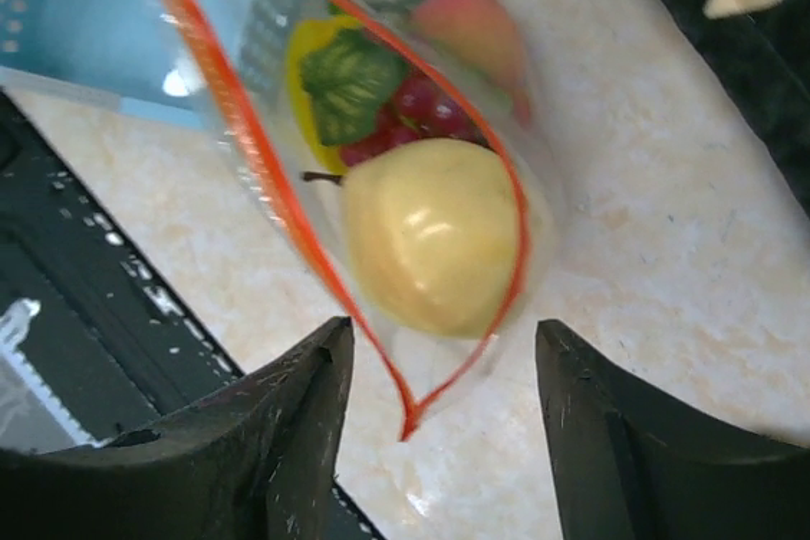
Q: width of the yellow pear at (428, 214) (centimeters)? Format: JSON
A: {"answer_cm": 6.3}
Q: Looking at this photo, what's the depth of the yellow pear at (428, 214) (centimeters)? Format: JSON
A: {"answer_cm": 19.3}
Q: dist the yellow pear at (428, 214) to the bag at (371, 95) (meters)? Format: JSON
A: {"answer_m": 0.075}
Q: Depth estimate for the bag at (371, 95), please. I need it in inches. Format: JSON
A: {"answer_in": 9.4}
